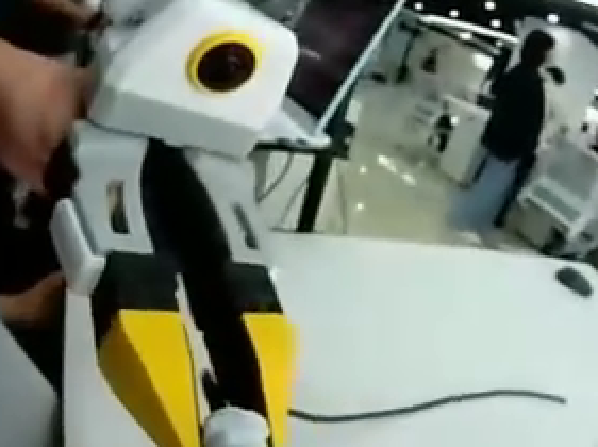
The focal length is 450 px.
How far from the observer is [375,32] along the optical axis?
556mm

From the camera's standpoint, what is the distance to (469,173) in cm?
385.4

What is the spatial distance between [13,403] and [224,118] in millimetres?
265

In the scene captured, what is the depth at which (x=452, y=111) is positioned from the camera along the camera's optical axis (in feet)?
13.608

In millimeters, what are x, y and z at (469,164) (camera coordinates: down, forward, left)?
(-586, 3858, -1514)

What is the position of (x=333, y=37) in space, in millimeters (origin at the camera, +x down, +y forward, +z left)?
(-291, 653, -54)

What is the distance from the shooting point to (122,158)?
15.5 cm

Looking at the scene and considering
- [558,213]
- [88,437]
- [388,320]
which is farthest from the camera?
[558,213]

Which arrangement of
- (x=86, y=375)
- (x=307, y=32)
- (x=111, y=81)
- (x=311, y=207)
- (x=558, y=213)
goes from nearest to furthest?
(x=111, y=81) → (x=86, y=375) → (x=307, y=32) → (x=311, y=207) → (x=558, y=213)

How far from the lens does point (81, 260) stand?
0.126m

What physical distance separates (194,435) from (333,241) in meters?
0.588

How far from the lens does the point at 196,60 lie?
15.0cm

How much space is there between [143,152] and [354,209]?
280.7 centimetres

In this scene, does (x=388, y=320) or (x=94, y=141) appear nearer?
(x=94, y=141)

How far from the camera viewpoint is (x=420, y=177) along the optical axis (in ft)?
12.915

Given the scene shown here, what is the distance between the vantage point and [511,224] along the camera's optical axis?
10.937ft

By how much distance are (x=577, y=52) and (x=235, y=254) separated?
5895 millimetres

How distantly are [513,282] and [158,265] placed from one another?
78.5cm

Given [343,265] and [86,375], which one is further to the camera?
[343,265]

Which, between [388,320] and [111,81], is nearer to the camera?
[111,81]

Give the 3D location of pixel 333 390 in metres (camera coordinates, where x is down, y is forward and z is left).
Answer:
(0.159, 0.411, -0.034)

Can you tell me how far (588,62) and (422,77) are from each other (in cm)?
218.0

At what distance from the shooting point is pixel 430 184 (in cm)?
387.8
